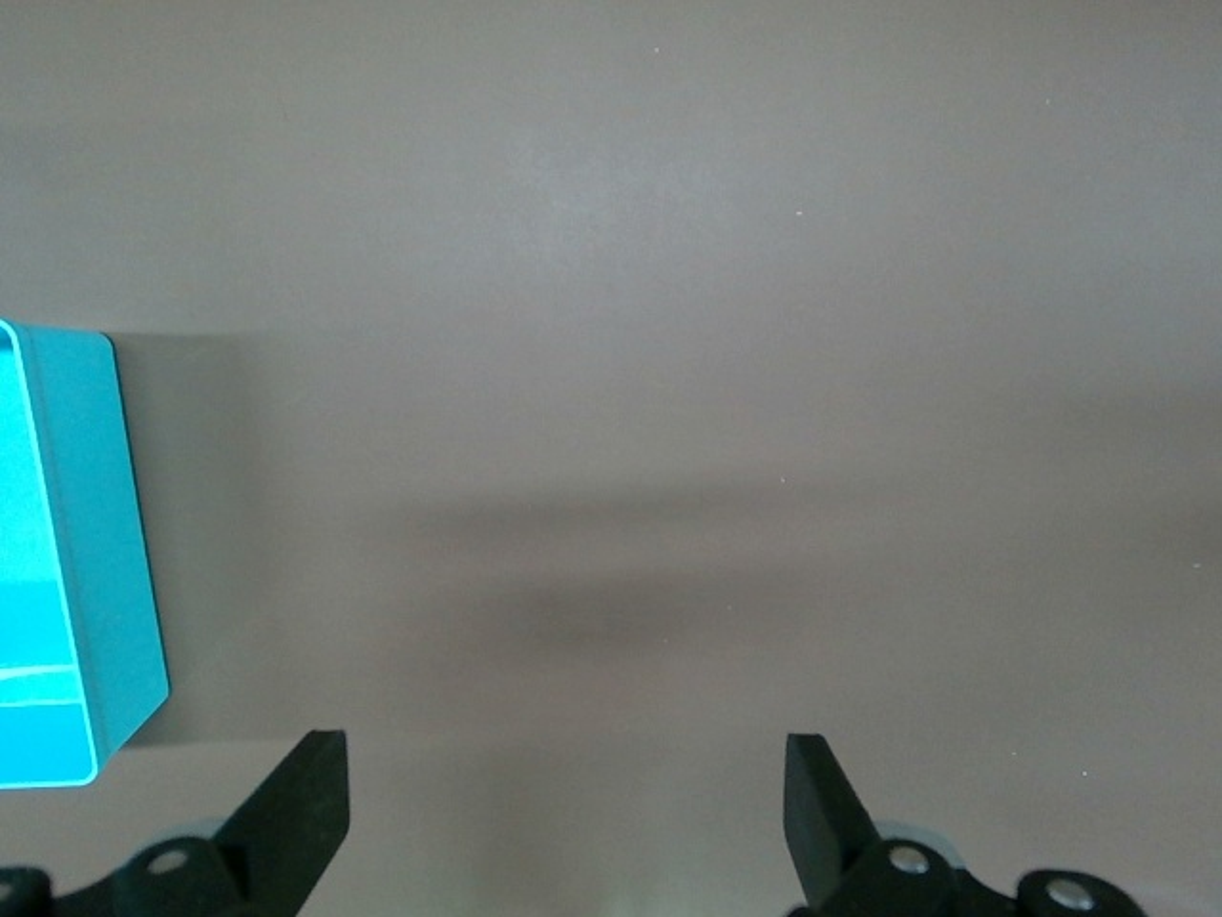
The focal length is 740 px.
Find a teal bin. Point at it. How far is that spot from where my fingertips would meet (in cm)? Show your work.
Where the fingertips would meet: pixel (570, 746), depth ≈ 16.4 cm
Teal bin: pixel (83, 660), depth ≈ 50.3 cm
Ahead = object depth - fingertip depth = 50.3 - 16.4 = 33.9 cm
Right of the fingertips ≈ -35.6 cm
Down from the fingertips ≈ 7.0 cm
Straight-line distance = √(ahead² + right² + down²) = √(33.9² + (-35.6)² + 7.0²) = 49.7 cm
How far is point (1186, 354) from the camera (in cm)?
55.1
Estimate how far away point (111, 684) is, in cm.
53.3
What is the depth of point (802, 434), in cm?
56.7
